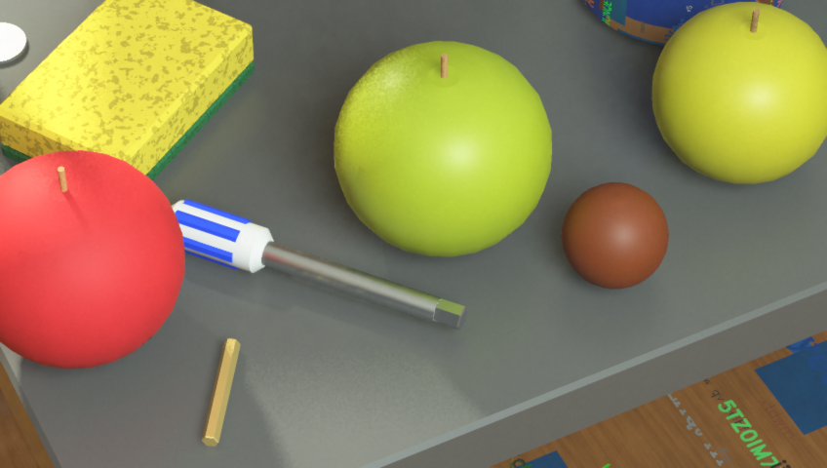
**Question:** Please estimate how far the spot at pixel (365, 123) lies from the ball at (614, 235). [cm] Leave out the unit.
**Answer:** 10.0

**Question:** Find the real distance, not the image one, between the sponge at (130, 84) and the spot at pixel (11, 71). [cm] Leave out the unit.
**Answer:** 6.8

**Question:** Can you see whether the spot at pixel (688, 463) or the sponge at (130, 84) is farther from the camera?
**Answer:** spot at pixel (688, 463)

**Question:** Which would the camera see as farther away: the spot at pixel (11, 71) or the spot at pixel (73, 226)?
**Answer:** spot at pixel (11, 71)

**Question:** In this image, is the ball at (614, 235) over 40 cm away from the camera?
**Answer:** Yes

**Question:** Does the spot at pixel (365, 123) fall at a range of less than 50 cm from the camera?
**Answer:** No

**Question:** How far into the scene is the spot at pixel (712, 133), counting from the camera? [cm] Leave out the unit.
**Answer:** 92.6

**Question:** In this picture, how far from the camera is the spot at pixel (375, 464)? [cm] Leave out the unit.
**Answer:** 87.4

